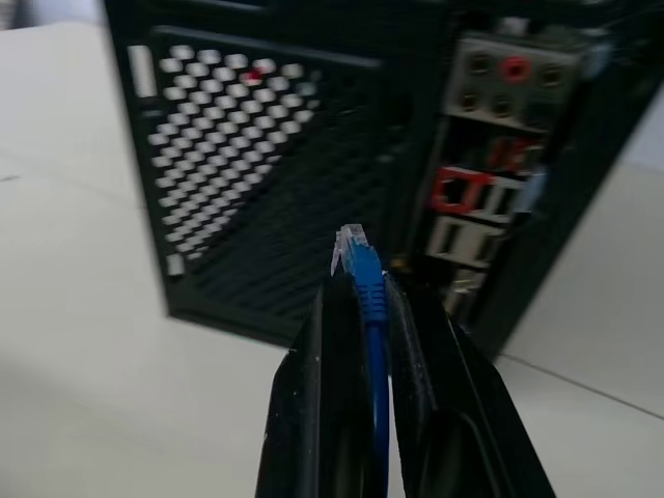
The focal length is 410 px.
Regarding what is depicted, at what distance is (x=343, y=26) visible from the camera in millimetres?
128

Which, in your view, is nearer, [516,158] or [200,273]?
[516,158]

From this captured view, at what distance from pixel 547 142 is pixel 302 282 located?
12.1cm

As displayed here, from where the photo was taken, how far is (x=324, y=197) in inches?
6.63

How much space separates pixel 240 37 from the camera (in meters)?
0.14

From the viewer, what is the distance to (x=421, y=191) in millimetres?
156

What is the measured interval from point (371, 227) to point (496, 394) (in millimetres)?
114

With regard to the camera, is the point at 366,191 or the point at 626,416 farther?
the point at 626,416

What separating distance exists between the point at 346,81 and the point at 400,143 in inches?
1.14

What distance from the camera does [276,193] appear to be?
173 mm

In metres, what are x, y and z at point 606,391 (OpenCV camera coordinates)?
(0.159, 0.081, 0.231)

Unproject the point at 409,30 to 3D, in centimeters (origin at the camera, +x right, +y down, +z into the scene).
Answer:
(2.5, -6.7, 12.5)

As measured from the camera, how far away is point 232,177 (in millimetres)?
174

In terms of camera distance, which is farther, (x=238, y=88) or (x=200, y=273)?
(x=200, y=273)

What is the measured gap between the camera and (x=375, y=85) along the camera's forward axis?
0.447ft

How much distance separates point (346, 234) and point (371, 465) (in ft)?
0.23

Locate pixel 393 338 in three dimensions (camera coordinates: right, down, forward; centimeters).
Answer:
(1.2, 1.7, 7.6)

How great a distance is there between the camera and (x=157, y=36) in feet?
0.47

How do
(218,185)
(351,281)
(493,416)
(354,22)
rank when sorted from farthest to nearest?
(218,185) > (354,22) > (351,281) > (493,416)

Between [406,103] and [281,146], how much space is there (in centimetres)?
5.0

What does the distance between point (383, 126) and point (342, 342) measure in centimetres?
9.7

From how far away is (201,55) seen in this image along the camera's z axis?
0.473 ft

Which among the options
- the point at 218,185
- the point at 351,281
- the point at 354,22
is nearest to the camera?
the point at 351,281
